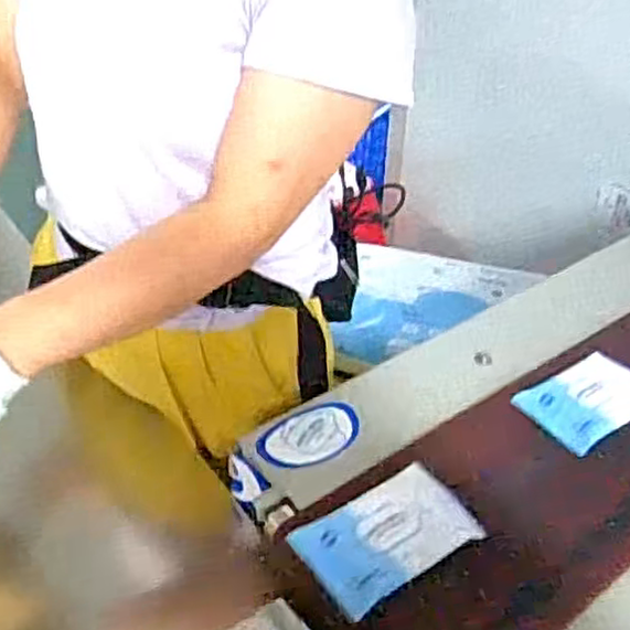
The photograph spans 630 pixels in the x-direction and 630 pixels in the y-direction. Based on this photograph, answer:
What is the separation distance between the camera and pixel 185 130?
674mm

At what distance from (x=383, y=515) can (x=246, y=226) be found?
25.9 cm

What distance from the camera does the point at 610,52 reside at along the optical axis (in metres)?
1.703

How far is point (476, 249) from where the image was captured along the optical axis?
2.165 m

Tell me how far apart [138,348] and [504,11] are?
5.050 feet

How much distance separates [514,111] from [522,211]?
0.262 metres

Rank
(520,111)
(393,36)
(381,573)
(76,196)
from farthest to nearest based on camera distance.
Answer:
1. (520,111)
2. (76,196)
3. (393,36)
4. (381,573)

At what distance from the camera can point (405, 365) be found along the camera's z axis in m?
0.903

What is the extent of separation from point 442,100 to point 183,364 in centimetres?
157.9

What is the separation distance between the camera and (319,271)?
2.656 ft

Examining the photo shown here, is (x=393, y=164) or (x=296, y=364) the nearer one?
(x=296, y=364)

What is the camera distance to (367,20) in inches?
25.48

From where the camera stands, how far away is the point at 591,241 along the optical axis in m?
1.857

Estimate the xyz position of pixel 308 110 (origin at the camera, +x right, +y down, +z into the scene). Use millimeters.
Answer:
(-5, -162, 603)

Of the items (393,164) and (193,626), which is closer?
(193,626)

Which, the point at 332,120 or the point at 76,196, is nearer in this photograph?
the point at 332,120

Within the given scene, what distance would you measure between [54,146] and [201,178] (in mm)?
166

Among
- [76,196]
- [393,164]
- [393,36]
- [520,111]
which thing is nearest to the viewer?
[393,36]

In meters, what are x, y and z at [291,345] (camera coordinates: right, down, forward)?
(-0.024, 0.032, 0.804)

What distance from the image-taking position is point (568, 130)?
73.32 inches

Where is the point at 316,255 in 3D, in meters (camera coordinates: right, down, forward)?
(0.001, -0.062, 0.800)

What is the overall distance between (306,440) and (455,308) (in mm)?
771

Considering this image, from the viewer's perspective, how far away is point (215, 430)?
0.813 metres
